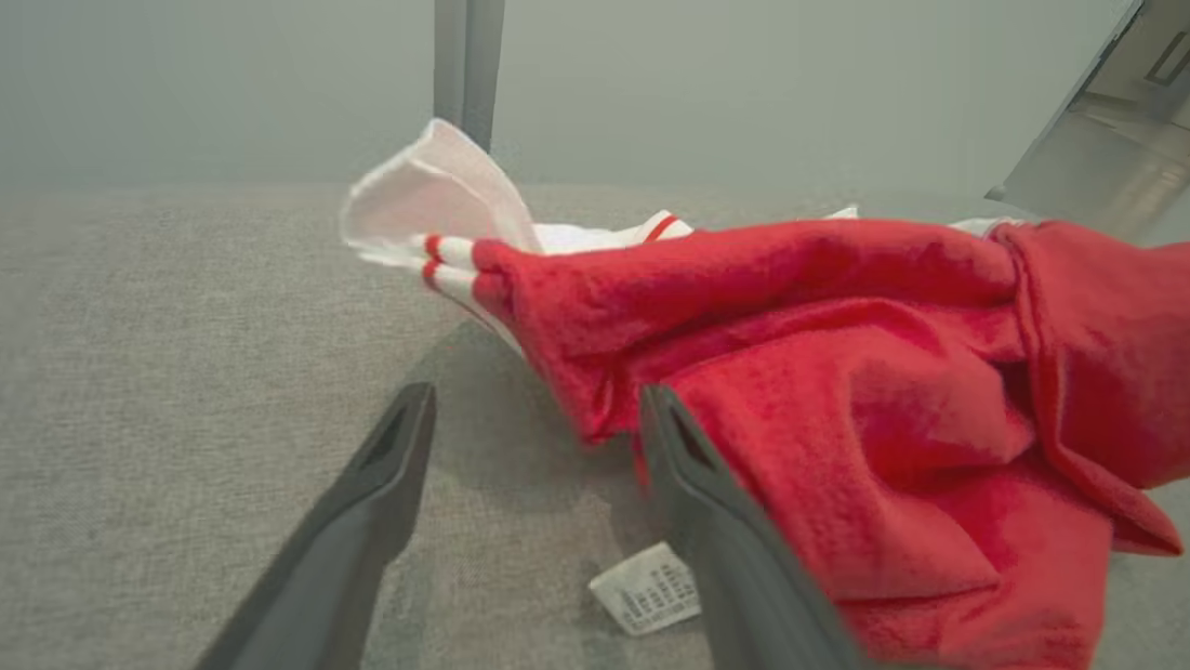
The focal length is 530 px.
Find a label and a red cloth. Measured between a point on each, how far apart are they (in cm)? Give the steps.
Label: pixel (644, 588), depth ≈ 13.3 cm
Red cloth: pixel (941, 382), depth ≈ 13.0 cm
Difference in the image plane ≈ 9.0 cm
Depth difference = 13.3 - 13.0 = 0.3 cm
Straight-line distance = √(difference in the image plane² + depth difference²) = √(9.0² + 0.3²) = 9.0 cm
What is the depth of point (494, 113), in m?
0.603
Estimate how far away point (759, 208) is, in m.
0.365
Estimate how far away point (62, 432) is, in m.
0.153
